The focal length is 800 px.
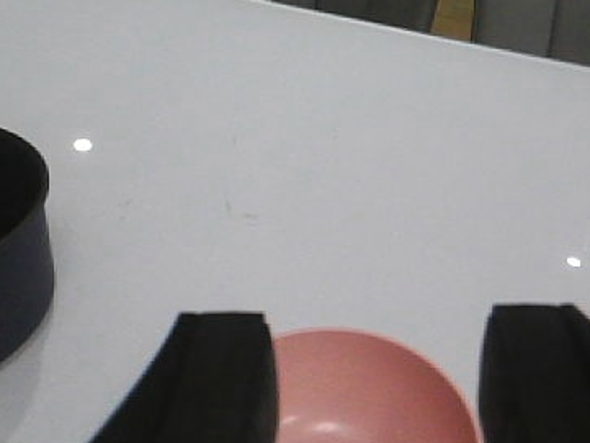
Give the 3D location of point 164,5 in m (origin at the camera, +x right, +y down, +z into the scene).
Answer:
(-0.149, -0.246, 0.917)

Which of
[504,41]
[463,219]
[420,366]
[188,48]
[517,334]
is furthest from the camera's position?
[504,41]

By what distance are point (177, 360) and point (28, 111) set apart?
2.167 feet

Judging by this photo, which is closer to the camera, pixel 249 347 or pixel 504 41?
pixel 249 347

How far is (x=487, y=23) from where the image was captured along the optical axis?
3.920 ft

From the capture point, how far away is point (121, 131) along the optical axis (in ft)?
2.277

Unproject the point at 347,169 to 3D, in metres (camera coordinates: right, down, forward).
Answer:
(0.043, -0.043, 0.662)

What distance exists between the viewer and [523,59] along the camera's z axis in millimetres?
848

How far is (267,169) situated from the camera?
25.88 inches

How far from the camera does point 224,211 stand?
0.610 meters

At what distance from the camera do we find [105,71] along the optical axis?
0.783 m

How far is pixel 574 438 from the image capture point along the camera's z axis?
8.4 centimetres

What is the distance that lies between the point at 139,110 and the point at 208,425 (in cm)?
66.3

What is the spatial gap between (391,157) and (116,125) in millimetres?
238

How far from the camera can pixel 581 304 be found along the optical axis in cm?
54.1

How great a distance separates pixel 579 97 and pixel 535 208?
0.708 feet

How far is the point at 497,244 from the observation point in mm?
590

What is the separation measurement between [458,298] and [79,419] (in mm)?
246

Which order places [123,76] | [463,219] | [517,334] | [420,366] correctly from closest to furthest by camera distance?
[517,334] < [420,366] < [463,219] < [123,76]

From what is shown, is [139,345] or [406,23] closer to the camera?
[139,345]

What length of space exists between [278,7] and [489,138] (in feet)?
1.121

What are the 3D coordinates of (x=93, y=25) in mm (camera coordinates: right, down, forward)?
(-213, -209, 863)

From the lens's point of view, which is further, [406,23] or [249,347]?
[406,23]
